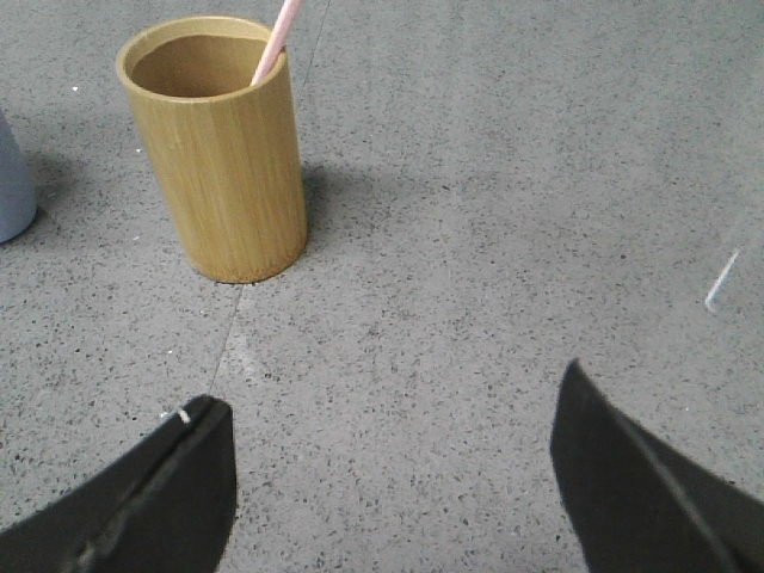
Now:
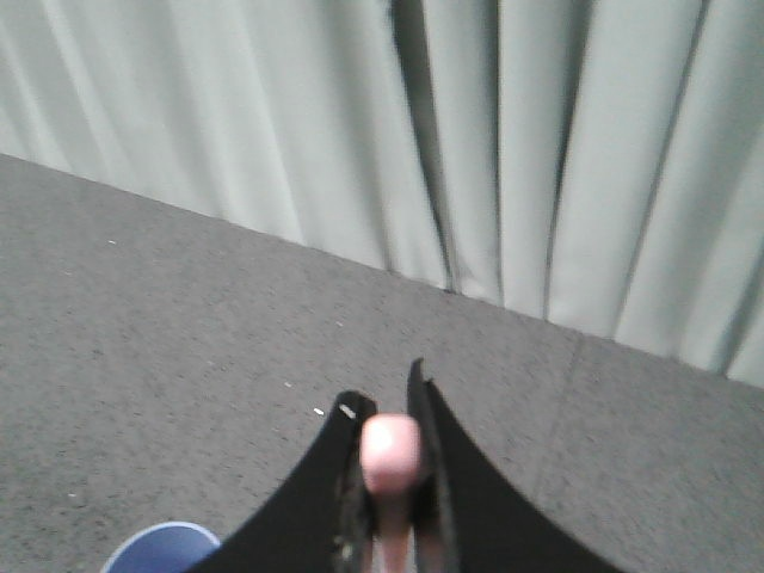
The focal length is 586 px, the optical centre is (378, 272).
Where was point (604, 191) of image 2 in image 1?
out of view
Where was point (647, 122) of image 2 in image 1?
out of view
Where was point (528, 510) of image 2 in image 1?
on the gripper
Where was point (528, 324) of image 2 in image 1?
out of view
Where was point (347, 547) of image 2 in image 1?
on the gripper
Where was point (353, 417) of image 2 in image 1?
on the gripper
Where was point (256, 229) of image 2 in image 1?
out of view
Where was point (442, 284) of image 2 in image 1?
out of view
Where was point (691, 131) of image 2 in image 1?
out of view
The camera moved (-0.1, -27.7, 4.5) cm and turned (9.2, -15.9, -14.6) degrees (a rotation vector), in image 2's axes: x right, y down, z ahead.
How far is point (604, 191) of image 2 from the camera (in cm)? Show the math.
Same point in image 1: out of view, so can't triangulate
Depth ≈ 51.6 cm
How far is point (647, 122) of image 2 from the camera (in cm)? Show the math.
Same point in image 1: out of view, so can't triangulate
Depth ≈ 46.1 cm
